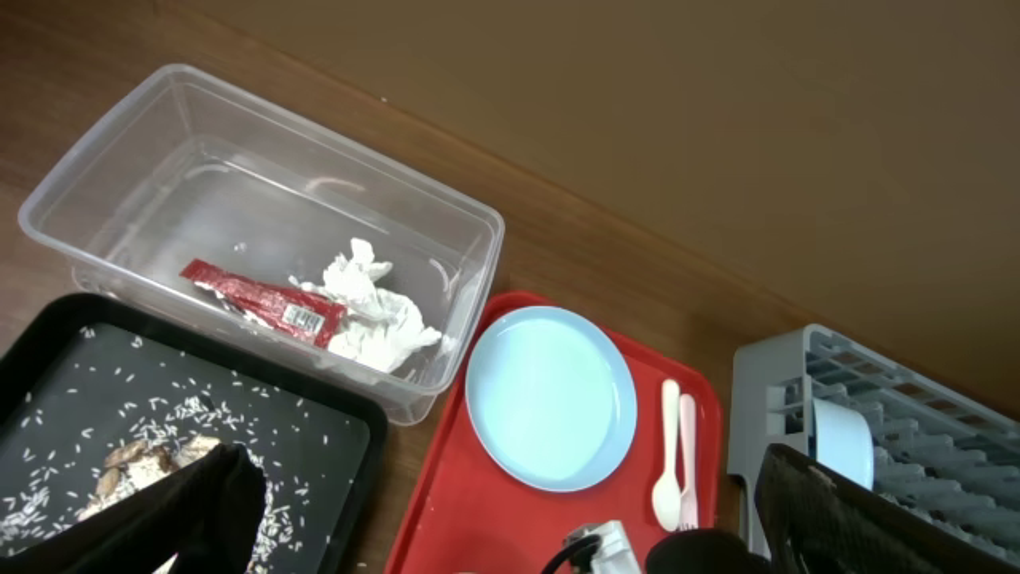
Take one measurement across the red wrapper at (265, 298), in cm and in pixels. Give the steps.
Real span ≈ 13.6 cm
Edge pixels: (189, 265), (337, 329)
Span in pixels = sqrt((337 - 189)^2 + (329 - 265)^2) = 161 px
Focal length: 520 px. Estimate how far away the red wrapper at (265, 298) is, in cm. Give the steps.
Distance from the camera = focal length * real span / span in pixels = 520 * 13.6 / 161 = 43.9 cm
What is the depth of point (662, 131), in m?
0.558
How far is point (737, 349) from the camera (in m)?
0.650
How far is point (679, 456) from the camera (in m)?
0.550
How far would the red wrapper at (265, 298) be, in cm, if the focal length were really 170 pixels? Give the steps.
Distance from the camera = focal length * real span / span in pixels = 170 * 13.6 / 161 = 14.4 cm
